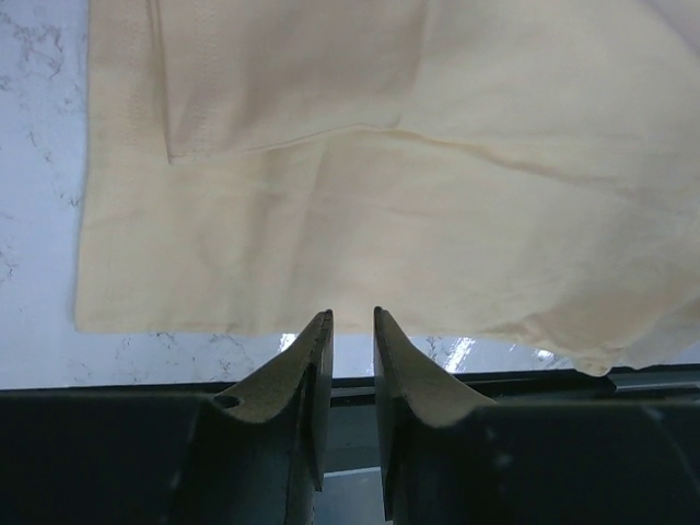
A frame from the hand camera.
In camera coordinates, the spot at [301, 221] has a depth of 25.6 centimeters.
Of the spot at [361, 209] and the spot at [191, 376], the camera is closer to the spot at [361, 209].
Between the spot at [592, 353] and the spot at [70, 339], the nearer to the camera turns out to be the spot at [70, 339].
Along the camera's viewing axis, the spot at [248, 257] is 26.2 centimeters out.
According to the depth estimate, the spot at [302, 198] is 24.8 centimeters from the camera.
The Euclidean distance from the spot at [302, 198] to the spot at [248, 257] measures 5.0 centimeters.
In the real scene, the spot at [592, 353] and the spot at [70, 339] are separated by 46.7 centimeters, point to point.
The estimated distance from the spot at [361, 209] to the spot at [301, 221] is 3.7 centimeters.
